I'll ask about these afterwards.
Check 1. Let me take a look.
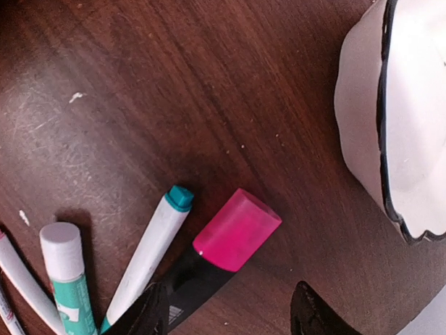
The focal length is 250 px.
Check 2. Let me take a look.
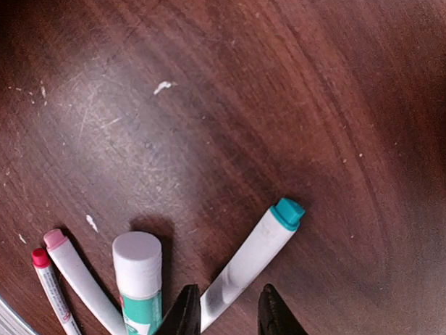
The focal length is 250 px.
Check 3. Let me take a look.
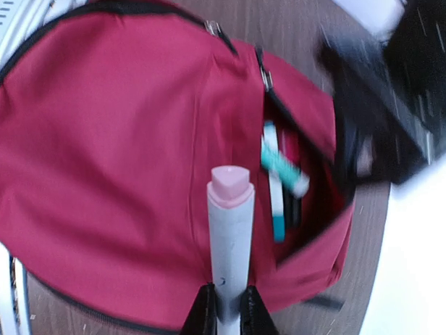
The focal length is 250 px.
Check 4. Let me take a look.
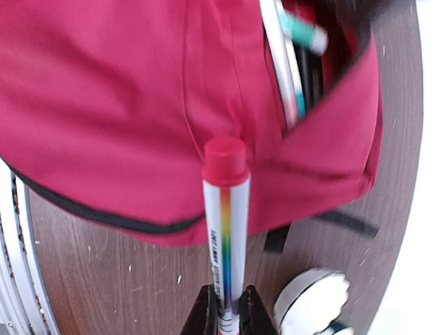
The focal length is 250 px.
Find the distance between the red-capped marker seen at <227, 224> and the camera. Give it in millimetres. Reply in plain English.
Its depth is about 62 millimeters.
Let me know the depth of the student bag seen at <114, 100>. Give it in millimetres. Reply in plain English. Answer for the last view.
The student bag seen at <114, 100> sits about 149 millimeters away.
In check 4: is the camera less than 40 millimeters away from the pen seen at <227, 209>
nope
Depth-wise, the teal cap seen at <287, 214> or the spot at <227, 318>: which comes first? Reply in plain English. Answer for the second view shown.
The teal cap seen at <287, 214>, I think.
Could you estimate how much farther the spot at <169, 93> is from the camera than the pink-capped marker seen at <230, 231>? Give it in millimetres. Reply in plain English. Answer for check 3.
Just about 133 millimeters.
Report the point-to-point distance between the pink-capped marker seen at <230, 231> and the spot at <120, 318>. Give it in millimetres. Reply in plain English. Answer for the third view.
They're about 156 millimeters apart.
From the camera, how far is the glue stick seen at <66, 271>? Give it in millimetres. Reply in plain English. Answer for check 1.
89 millimeters.
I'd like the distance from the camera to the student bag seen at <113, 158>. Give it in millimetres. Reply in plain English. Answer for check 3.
Depth: 179 millimeters.
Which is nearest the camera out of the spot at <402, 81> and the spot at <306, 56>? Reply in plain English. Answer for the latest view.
The spot at <306, 56>.
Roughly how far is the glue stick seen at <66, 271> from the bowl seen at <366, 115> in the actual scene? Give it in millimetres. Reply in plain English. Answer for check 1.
Close to 139 millimeters.
